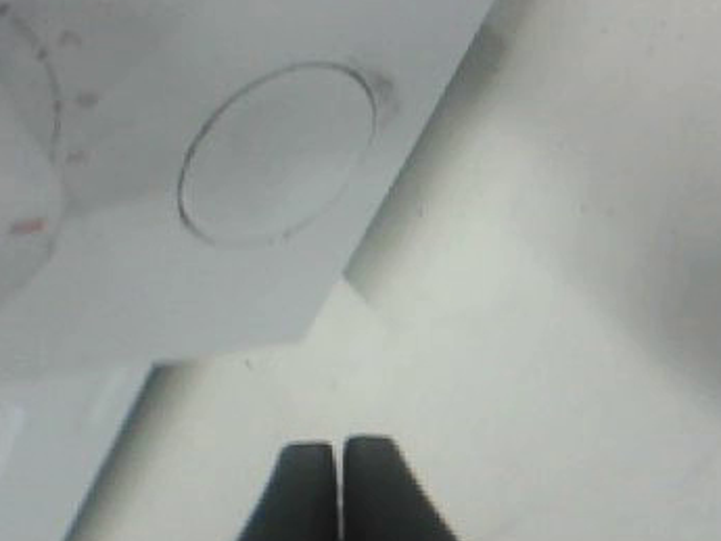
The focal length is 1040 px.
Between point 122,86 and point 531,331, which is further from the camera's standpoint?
point 531,331

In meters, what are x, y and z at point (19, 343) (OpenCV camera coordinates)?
(-0.052, 0.011, 0.156)

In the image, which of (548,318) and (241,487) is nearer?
(548,318)

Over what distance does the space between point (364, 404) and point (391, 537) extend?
0.11 metres

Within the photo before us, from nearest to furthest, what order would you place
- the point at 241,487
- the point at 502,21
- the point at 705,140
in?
the point at 705,140 → the point at 502,21 → the point at 241,487

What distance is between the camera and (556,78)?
0.579 ft

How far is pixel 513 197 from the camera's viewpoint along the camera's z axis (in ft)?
0.60

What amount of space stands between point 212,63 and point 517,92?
65 millimetres

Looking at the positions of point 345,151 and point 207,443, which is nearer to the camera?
point 345,151

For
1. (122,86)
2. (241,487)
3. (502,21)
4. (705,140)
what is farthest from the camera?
(241,487)

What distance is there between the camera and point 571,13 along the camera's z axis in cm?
17.4

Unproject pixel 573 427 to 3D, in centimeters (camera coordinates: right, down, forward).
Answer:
(3.5, 2.6, 17.4)

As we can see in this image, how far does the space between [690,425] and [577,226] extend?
0.119 ft

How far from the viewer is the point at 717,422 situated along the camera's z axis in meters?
0.16

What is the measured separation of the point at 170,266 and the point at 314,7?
48 mm

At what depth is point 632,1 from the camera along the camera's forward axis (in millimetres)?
166

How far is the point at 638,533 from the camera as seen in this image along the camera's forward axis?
0.17 m

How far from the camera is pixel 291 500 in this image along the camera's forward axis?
0.10 m

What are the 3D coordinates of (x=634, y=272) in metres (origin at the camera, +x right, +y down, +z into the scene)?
(0.043, 0.000, 0.167)

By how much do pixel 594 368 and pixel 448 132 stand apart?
52mm

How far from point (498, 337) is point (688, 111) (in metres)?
0.05

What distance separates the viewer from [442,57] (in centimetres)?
16.4

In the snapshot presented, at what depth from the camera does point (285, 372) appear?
0.732 ft
